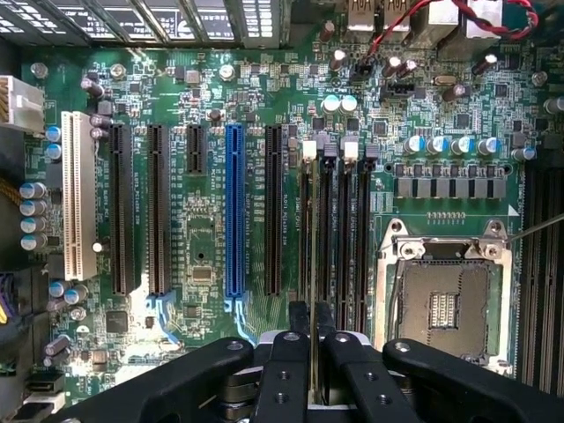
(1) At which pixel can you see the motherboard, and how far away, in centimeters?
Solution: <204, 88>, 18.4 centimetres
